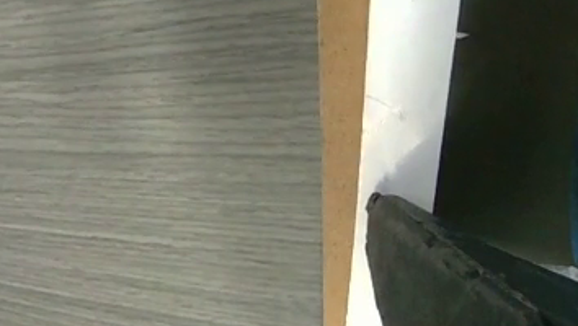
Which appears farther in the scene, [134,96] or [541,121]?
[134,96]

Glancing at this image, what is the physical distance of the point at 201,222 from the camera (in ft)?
0.605

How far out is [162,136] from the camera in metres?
0.176

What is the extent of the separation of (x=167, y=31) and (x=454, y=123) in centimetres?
6.7

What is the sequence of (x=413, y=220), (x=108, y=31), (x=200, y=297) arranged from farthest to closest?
(x=200, y=297) > (x=108, y=31) > (x=413, y=220)

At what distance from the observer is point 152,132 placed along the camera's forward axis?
0.177 m

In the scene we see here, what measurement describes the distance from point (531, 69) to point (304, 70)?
0.045 m

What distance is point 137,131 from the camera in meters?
0.178

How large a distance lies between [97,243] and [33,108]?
0.045 metres

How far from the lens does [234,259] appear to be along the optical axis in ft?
0.610

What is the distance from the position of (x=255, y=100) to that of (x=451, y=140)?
0.044m

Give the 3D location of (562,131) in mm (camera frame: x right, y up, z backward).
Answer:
(48, 6, -133)

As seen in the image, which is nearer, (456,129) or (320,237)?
(456,129)

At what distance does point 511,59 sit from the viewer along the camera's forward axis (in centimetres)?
13.0

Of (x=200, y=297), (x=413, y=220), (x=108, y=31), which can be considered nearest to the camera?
(x=413, y=220)

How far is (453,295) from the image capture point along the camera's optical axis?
0.361ft

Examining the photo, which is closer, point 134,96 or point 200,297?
point 134,96

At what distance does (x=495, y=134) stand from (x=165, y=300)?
109mm

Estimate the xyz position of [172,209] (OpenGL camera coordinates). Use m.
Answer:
(-0.031, -0.012, -0.186)

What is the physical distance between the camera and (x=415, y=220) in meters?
0.128

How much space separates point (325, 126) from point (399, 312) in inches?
1.56

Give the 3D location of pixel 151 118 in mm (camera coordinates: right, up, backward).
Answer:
(-35, 11, -175)

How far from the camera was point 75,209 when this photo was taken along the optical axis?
0.663ft
